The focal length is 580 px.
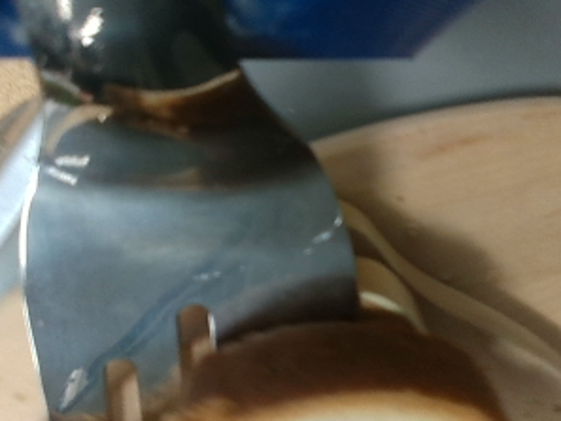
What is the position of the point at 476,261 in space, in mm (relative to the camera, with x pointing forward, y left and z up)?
(111, -38, -10)

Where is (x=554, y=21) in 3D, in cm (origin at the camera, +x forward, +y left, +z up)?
(11.2, -5.3, 3.7)

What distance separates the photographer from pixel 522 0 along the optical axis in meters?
0.111

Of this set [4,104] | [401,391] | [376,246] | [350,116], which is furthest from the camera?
[4,104]

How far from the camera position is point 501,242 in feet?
0.361

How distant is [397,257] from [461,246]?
0.015 meters

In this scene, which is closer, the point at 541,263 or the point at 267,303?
the point at 267,303

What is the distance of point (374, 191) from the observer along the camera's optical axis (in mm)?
106

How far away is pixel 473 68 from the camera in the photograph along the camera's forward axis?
0.377 ft

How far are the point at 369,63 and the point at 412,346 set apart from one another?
0.059 m

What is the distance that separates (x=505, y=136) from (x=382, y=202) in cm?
2.4

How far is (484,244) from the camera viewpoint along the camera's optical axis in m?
0.110

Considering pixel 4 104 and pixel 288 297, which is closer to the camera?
pixel 288 297

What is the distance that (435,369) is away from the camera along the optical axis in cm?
7.7

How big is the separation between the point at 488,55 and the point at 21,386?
11.2 centimetres

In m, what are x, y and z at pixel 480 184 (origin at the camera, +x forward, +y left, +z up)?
(0.106, -0.037, 0.005)

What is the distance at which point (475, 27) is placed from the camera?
0.369ft

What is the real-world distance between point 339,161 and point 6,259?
3.02 inches

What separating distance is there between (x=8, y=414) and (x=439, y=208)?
93 mm

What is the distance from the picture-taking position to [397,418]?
7.4 cm

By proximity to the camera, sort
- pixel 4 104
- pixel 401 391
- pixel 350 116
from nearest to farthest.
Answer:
1. pixel 401 391
2. pixel 350 116
3. pixel 4 104

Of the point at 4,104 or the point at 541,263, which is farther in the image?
the point at 4,104

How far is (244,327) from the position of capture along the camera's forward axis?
80mm
